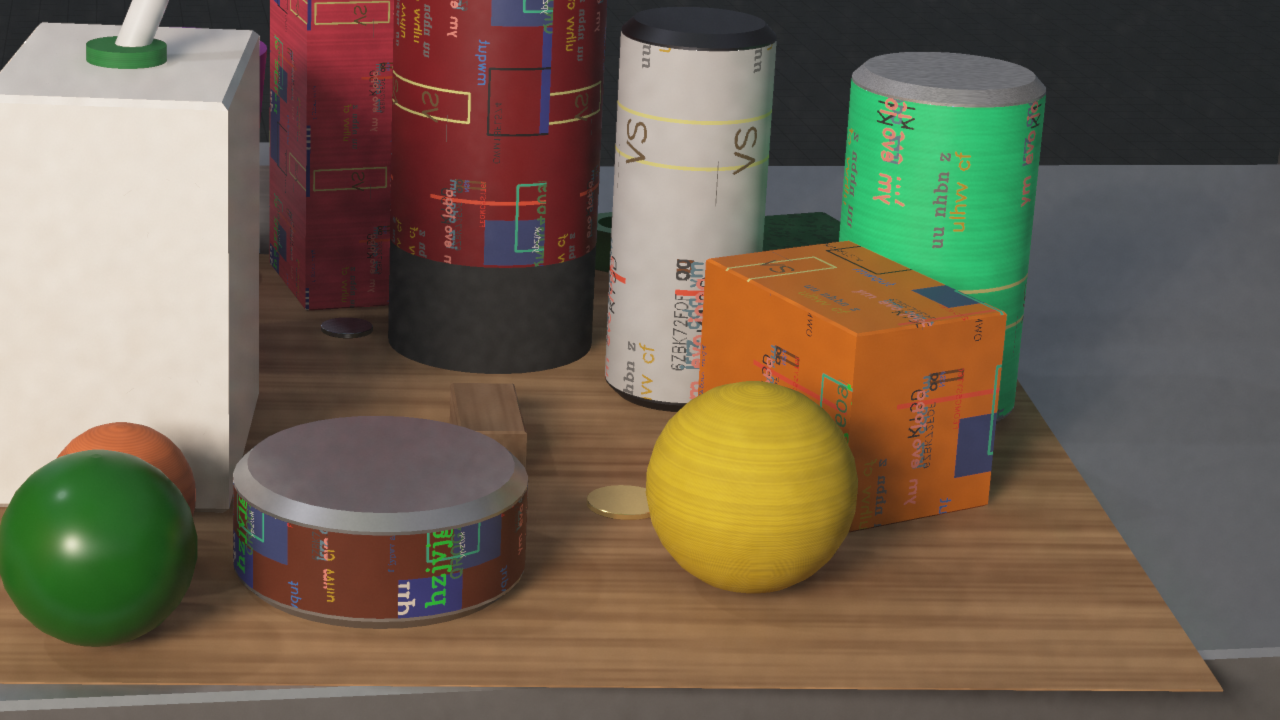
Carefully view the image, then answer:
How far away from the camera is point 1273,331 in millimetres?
1024

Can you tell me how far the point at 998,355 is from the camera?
813 millimetres

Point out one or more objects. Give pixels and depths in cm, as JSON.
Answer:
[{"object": "box", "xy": [867, 366], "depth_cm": 78.7}]

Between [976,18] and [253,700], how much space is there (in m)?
4.582

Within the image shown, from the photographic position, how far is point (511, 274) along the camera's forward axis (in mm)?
918

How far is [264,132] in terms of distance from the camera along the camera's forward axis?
3.993m

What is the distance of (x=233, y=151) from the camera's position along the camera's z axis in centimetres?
77.4

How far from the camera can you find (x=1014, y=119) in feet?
2.810

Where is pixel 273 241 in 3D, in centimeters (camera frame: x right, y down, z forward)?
(-14.6, -4.7, 103.1)

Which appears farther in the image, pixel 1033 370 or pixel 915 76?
pixel 1033 370

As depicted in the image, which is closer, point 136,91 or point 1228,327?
point 136,91

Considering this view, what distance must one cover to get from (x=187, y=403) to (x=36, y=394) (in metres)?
0.045

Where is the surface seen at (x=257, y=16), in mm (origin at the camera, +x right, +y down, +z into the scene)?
(-713, -640, 4813)

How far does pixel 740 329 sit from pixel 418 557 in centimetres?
16.8

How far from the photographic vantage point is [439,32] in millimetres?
894

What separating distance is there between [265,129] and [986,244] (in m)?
3.236

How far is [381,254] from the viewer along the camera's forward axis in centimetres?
99.0
